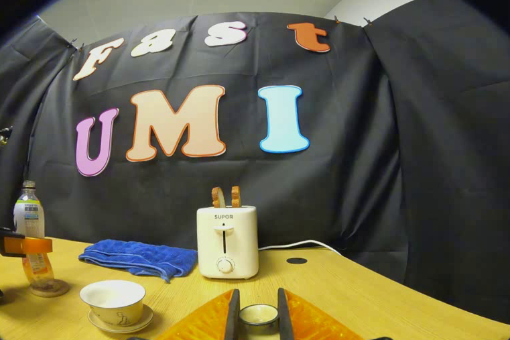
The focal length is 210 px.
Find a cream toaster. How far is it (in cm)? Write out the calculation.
Location: (228, 241)
Endpoints: (197, 243), (257, 242)
Span in pixels = √((257 − 197)² + (243 − 242)²) = 60 px
Actual span ≈ 12.9 cm
Distance from the camera = focal length × actual span / span in pixels = 210 × 12.9 / 60 = 45.1 cm
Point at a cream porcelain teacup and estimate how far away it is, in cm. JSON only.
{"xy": [114, 300], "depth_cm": 20.7}
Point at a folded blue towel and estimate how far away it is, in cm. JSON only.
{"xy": [137, 257], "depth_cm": 46.2}
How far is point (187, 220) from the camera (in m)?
0.746
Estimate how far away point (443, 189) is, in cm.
46.6
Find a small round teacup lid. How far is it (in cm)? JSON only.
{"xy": [259, 327], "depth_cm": 10.3}
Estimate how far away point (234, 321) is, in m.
0.094
